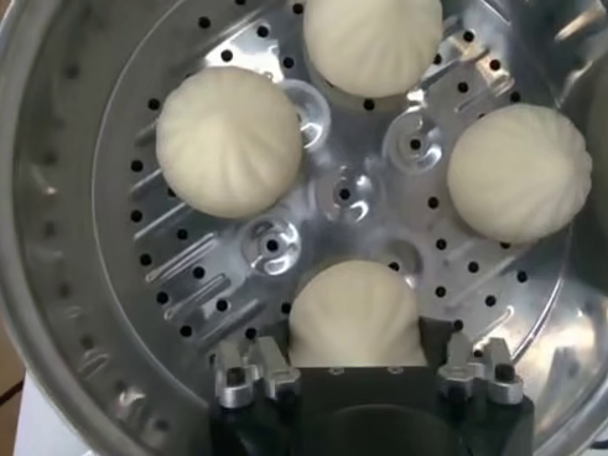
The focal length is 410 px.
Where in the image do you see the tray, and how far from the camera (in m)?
(347, 198), 0.237 m

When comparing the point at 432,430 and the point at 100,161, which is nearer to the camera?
the point at 432,430

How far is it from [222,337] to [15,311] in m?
0.10

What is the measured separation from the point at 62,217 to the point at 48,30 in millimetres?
83

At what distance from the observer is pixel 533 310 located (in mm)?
232

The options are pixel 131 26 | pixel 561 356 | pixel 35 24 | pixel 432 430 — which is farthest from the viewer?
pixel 131 26

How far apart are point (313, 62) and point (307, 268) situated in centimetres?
11.5

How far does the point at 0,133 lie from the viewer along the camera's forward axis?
0.564ft

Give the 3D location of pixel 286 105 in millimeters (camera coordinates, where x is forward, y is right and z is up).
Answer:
(213, -8, 63)

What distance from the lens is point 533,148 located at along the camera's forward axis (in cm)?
19.6

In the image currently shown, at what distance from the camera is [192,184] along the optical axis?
20.1 centimetres

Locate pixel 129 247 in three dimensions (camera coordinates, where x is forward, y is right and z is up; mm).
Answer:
(237, -97, -11)

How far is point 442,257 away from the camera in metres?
0.24

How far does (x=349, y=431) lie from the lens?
126mm

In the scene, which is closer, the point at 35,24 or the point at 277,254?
the point at 35,24

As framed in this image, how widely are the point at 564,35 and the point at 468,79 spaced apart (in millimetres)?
51

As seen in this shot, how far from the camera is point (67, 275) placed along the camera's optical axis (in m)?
0.20

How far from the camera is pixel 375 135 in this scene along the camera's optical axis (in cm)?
23.6
